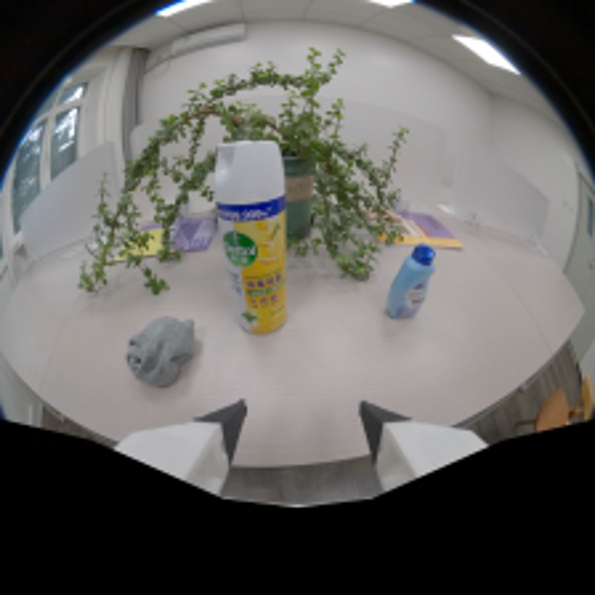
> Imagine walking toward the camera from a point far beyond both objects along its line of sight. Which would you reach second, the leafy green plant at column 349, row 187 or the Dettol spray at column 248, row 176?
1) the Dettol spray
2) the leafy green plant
1) the Dettol spray
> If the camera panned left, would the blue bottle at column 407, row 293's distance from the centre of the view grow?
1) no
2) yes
2) yes
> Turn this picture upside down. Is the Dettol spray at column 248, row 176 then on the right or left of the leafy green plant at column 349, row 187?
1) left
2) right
2) right
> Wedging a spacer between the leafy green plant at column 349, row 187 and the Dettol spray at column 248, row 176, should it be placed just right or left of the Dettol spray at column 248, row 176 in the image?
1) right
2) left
1) right
